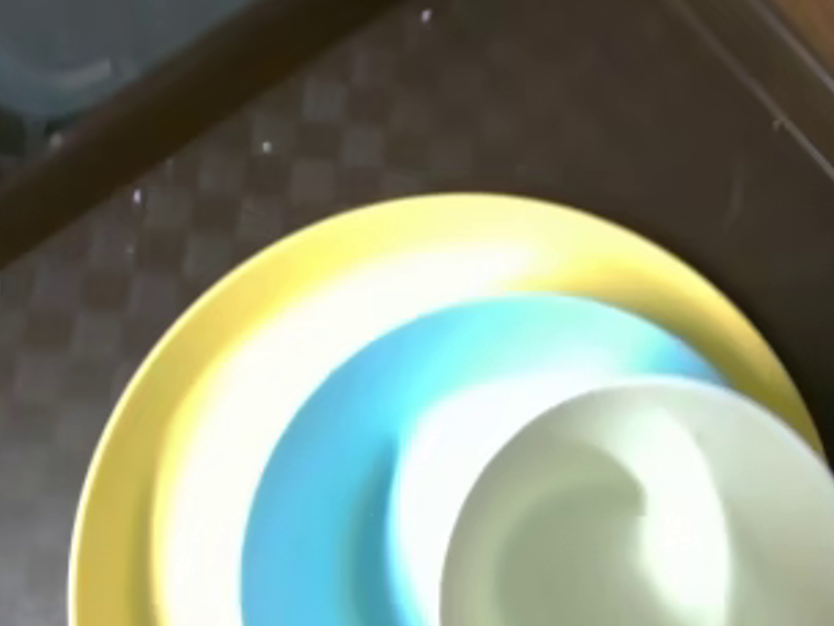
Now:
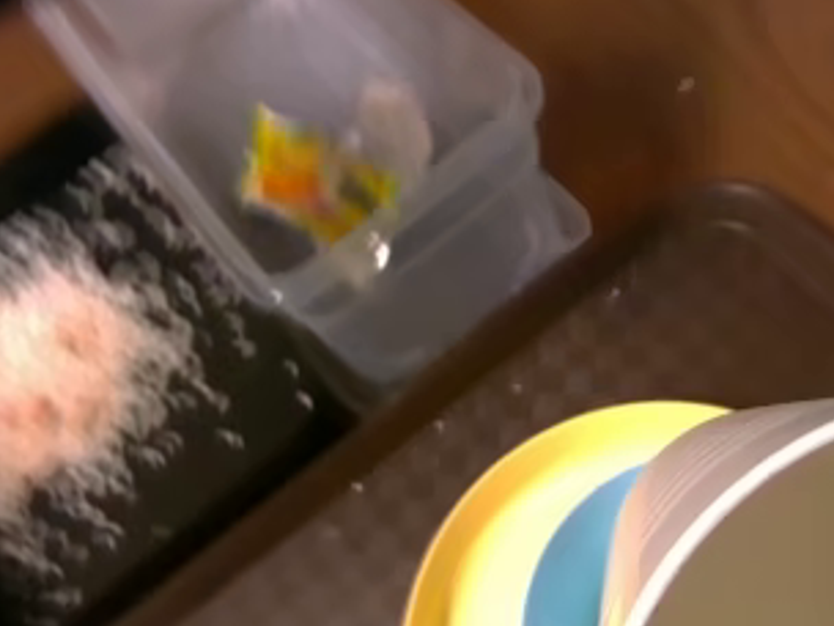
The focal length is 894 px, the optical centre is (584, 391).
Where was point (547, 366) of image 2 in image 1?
[314, 118]
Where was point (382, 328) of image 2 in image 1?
[27, 18]
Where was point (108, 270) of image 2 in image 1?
out of view
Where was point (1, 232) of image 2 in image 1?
out of view
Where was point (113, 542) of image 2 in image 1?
out of view
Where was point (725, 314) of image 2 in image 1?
[588, 72]
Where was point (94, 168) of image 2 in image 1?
out of view
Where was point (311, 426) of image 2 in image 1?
out of view
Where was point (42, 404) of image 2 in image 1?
out of view
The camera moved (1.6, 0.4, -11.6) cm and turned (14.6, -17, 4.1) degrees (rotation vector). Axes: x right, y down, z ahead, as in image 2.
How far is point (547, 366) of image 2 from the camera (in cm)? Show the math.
In image 1: (314, 118)
Lens distortion: small
Corrected for the turn = (314, 118) rotated by (-14.6, 17, -4.1) degrees = (584, 371)
Shift in x = 584 - 547 = 37 px
Pixels from centre = 584 - 584 = 0 px
Depth = (focal length · move right - pixels from centre · move ahead) / shift = (894 · 1.6 - 0 · (-11.6)) / 37 = (1430.4 - 0) / 37 = 1430.4 / 37 = 38.7 cm
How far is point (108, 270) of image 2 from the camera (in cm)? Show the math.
In image 1: out of view, so can't triangulate
Estimated depth ≈ 47.3 cm
